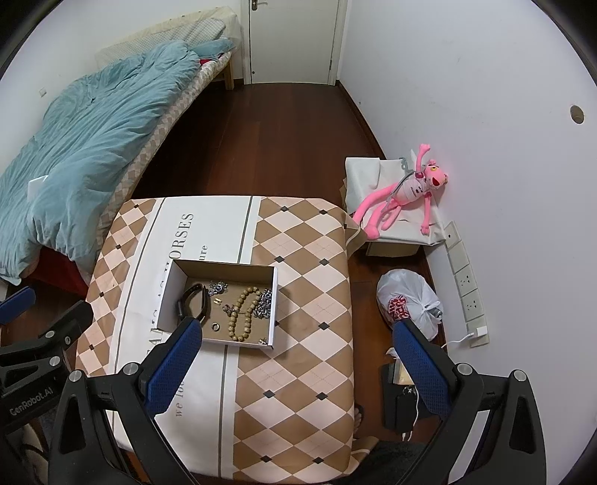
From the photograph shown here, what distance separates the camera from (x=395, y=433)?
0.601 m

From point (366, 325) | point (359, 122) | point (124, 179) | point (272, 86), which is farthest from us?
point (272, 86)

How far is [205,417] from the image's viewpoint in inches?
11.13

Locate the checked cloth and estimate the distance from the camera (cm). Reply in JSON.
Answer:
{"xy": [299, 280], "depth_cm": 41.2}

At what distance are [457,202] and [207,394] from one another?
88.2 cm

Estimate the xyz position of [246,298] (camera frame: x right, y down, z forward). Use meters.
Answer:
(-0.088, 0.077, 0.387)

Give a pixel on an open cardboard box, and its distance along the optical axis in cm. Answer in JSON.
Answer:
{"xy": [170, 287], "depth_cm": 33.2}

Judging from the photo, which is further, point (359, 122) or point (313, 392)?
point (359, 122)

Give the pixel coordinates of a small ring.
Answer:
[215, 327]

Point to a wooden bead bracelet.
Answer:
(244, 313)

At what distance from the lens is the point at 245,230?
457 mm

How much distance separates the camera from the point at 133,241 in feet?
1.405

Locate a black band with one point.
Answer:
(194, 302)

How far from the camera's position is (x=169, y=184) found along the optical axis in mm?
1120

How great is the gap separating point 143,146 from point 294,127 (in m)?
1.094

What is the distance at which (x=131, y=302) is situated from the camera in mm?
364

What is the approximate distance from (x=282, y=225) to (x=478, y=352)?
0.718 metres

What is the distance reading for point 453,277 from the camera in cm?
69.0

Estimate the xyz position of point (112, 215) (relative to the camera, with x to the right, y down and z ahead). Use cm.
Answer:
(-53.6, -11.2, 50.3)

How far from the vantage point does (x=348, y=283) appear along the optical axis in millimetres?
416

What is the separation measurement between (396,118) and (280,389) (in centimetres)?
125.8

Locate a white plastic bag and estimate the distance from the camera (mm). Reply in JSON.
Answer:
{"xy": [407, 302], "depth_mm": 678}

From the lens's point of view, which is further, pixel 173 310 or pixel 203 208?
pixel 203 208
